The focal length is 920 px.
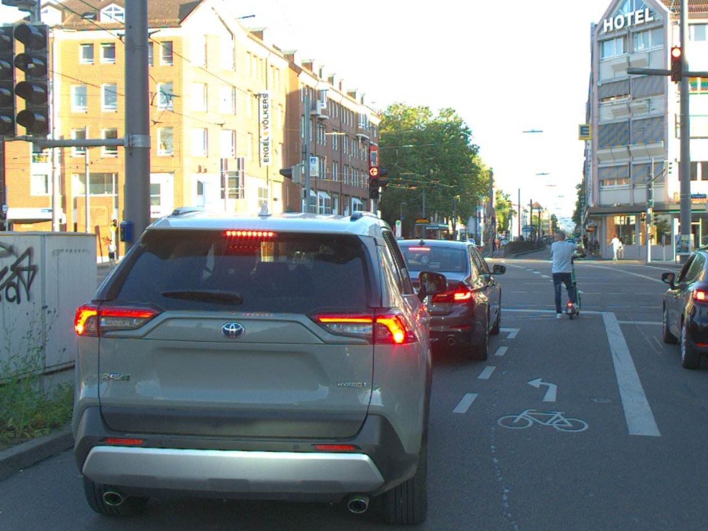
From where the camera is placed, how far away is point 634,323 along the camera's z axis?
16789 millimetres

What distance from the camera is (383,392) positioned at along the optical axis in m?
4.29

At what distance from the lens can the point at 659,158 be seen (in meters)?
63.7

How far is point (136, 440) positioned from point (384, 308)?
1.27 meters

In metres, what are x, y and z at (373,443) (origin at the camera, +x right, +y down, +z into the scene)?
(0.09, 0.77, 4.18)

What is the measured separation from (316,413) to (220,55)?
2759 inches

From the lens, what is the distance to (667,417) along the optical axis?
8.10 m

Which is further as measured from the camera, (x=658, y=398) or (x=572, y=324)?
(x=572, y=324)

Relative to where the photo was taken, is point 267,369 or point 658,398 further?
point 658,398

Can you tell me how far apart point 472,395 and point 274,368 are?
17.4ft

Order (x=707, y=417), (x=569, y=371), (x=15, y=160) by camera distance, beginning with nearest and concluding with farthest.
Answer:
(x=707, y=417) < (x=569, y=371) < (x=15, y=160)

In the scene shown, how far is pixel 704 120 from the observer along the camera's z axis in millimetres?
62767

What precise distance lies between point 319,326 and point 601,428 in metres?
4.21

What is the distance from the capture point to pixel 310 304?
14.2ft

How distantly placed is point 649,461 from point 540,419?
1.70m

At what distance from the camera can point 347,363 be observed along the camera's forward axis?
428 cm

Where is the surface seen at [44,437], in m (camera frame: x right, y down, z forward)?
(-2.19, 1.16, 6.69)

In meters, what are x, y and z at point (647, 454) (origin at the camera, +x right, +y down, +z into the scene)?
(2.18, 1.34, 6.75)

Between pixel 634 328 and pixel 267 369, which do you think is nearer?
pixel 267 369

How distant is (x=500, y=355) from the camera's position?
1224cm

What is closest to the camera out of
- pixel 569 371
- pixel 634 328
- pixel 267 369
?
pixel 267 369

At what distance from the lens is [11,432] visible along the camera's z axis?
270 inches

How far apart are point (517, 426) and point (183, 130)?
6502 cm
